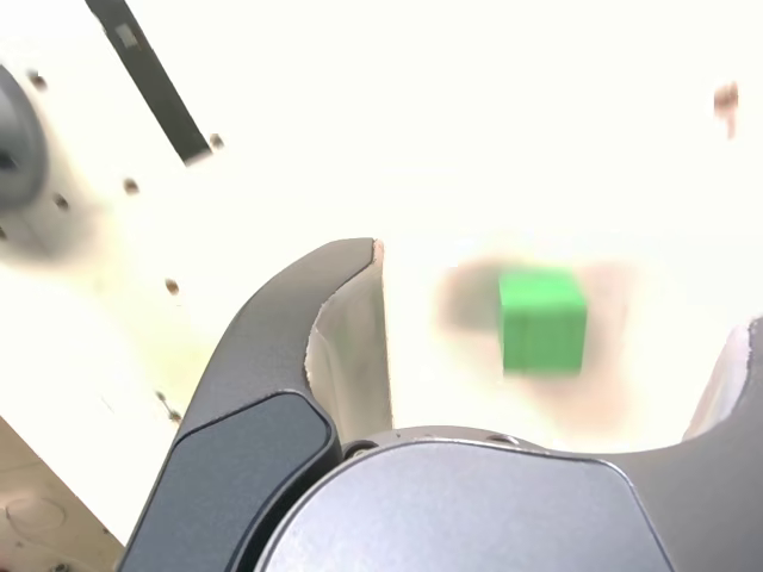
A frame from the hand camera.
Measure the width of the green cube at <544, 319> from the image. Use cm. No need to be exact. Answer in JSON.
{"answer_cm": 4}
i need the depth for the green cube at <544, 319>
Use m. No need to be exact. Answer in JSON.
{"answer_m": 0.23}
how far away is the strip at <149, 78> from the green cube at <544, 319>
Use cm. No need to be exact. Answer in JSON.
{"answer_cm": 24}
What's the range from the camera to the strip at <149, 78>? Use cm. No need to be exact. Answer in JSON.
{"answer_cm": 24}
